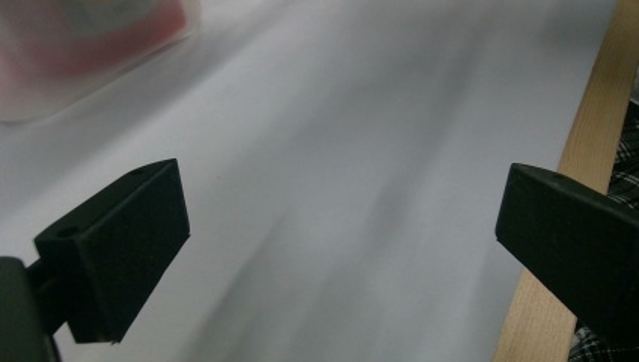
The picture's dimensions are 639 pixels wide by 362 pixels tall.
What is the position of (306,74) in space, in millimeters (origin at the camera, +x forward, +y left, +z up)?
(192, 8, 62)

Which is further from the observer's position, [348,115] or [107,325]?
[348,115]

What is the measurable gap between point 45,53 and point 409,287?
191 millimetres

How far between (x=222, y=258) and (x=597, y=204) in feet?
0.39

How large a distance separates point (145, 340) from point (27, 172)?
0.10 m

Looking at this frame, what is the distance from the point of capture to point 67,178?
0.488ft

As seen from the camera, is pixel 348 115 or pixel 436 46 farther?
pixel 436 46

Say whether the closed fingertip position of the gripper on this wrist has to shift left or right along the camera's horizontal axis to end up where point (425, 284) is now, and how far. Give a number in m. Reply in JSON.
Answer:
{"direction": "right", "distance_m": 0.032}

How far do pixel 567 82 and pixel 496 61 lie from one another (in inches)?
1.69

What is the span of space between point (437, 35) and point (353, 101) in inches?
3.49

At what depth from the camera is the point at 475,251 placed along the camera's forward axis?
137 millimetres

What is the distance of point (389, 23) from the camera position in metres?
0.22

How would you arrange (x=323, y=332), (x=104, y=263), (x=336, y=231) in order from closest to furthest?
(x=104, y=263) → (x=323, y=332) → (x=336, y=231)

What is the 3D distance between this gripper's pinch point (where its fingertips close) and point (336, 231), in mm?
35

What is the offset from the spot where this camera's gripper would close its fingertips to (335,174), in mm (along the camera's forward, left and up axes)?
(44, 2, 5)

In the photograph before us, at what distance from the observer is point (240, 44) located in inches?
8.05

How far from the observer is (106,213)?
0.211 ft

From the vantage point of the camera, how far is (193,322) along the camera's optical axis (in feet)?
0.39

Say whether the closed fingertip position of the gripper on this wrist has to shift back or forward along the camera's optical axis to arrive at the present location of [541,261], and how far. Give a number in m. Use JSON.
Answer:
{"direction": "back", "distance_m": 0.035}

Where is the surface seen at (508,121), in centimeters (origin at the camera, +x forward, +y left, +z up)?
(17.8, -10.4, 3.3)

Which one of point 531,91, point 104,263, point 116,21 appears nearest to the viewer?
point 104,263

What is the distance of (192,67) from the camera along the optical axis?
0.19 metres

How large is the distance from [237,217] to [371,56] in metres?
0.13

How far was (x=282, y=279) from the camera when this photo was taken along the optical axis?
12.8 cm

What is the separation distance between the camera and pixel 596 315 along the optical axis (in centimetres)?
6.5

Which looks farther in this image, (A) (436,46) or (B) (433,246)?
(A) (436,46)

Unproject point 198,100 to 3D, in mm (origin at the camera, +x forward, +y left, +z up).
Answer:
(178, 66, 44)
